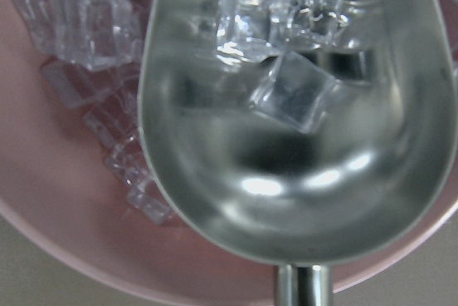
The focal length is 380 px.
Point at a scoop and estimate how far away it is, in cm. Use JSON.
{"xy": [303, 202], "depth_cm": 12.1}
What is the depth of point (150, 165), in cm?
11.4
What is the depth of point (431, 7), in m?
0.13
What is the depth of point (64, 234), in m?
0.13
